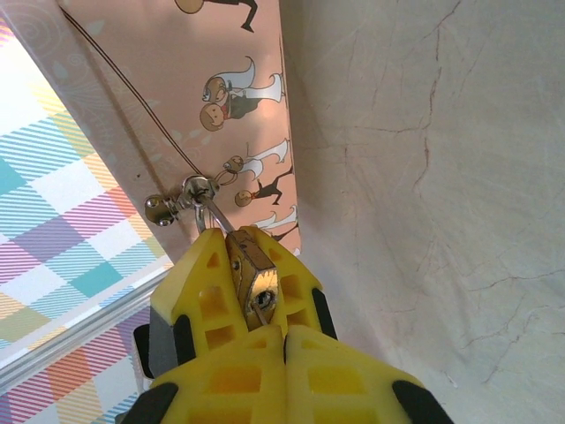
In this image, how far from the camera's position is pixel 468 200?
0.129m

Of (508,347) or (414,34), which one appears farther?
(508,347)

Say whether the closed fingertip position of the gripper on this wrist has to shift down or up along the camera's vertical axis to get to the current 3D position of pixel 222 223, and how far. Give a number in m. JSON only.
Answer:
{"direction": "up", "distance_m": 0.031}

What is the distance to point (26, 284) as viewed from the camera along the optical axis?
68.0cm

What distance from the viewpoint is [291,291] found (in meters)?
0.136

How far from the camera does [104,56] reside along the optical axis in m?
0.117

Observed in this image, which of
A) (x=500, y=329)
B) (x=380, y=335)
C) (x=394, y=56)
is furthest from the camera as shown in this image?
(x=380, y=335)

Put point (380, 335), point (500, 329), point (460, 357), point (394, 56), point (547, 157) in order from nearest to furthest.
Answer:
point (547, 157)
point (394, 56)
point (500, 329)
point (460, 357)
point (380, 335)

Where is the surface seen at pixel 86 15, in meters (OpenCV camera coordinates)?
(-0.060, -0.062, 0.107)

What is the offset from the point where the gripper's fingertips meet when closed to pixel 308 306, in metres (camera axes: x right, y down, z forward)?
(0.010, 0.001, 0.041)

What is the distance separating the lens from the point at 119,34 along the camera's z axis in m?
0.114

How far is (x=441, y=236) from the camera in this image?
0.152m

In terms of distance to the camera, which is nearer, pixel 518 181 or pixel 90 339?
pixel 518 181

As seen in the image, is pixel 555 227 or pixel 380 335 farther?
pixel 380 335

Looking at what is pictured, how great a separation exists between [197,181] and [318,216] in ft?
0.397

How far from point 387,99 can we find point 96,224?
681mm

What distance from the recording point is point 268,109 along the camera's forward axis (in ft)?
0.533

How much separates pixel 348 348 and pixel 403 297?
5.93 inches

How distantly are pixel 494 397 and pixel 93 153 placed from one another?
61.6cm

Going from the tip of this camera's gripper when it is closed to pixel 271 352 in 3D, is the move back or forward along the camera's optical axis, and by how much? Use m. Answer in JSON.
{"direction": "back", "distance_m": 0.017}

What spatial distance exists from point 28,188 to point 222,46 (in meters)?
0.570

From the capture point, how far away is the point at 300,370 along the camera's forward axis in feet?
0.223

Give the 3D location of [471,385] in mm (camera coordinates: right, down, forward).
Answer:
(110, 98, 196)

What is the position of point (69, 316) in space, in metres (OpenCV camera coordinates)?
(-0.492, 0.243, 0.808)

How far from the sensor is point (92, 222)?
672mm

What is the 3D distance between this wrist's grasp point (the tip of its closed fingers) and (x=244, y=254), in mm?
37

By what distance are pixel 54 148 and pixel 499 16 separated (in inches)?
23.99
